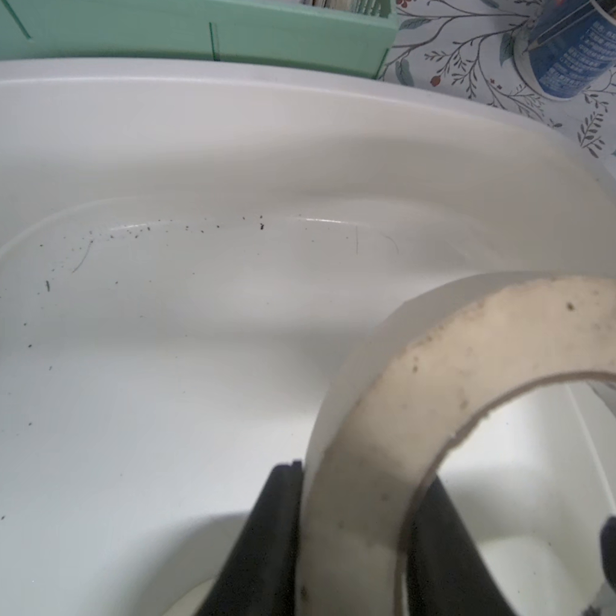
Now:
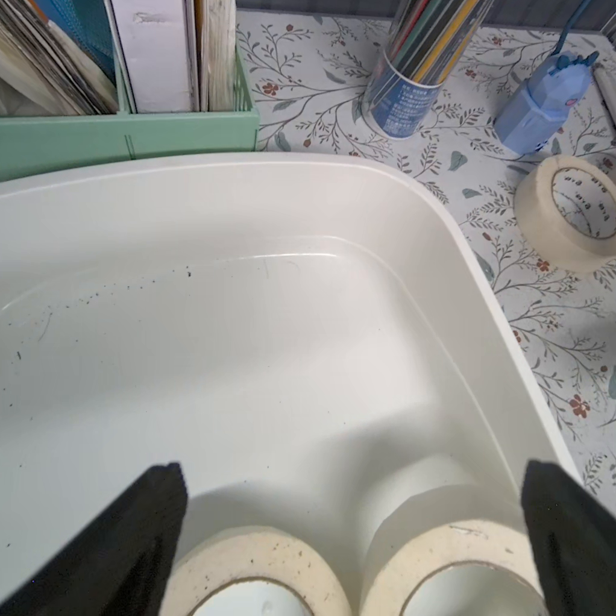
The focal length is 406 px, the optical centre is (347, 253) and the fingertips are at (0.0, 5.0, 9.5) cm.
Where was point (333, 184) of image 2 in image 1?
[476, 146]
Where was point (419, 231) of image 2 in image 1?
[581, 235]
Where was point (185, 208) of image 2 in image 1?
[273, 144]
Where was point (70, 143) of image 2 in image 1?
[136, 20]
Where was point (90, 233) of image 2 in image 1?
[146, 153]
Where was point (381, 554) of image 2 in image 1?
out of view
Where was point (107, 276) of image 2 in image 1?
[164, 209]
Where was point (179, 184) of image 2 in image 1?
[270, 106]
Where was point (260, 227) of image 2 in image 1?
[361, 184]
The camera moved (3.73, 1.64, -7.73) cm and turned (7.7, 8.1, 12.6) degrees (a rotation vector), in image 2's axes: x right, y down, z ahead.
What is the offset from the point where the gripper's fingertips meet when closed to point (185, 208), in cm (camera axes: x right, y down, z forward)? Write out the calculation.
In image 1: (273, 144)
Lens distortion: small, but non-square pixels can throw off triangulation
Depth ≈ 26.5 cm
Right of the camera ≈ -10.6 cm
Down from the camera ≈ -2.7 cm
Offset = (right, down, depth) - fingertips = (-10.6, -2.7, 26.5) - (0.0, 5.0, 9.5) = (-10.6, -7.7, 17.0) cm
Would closing now pinch that exact spot? no
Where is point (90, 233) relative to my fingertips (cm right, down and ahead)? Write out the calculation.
In image 1: (146, 153)
Lens distortion: small
Without the rotation = (146, 153) rotated by (-7.7, -8.1, -12.6) degrees = (61, 258)
Parallax in x = 61 - 90 = -29 px
Pixels from centre = 61 - 347 = -286 px
Depth = (focal length * move right - pixels from centre * move ahead) / parallax = (406 * 3.73 - (-286) * (-7.73)) / (-29) = (1514.38 - 2210.78) / (-29) = -696.4 / (-29) = 24.0 cm
Right of the camera = (x - centre x) * depth / focal length = (90 - 347) * 24.0 / 406 = -15.2 cm
Down from the camera = (y - centre y) * depth / focal length = (233 - 253) * 24.0 / 406 = -1.2 cm
Offset = (right, down, depth) - fingertips = (-15.2, -1.2, 24.0) - (0.0, 5.0, 9.5) = (-15.2, -6.2, 14.5) cm
Would closing now pinch that exact spot? no
